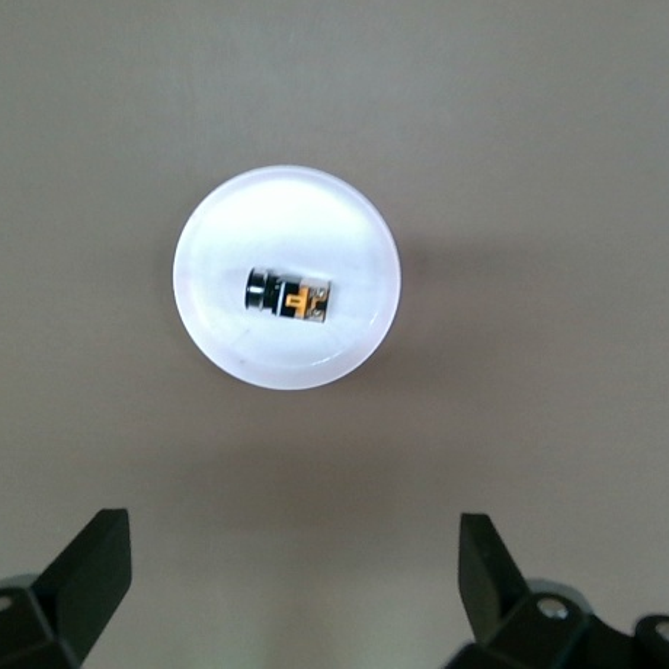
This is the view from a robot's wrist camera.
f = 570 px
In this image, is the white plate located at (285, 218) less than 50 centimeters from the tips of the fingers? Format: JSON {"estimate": true}
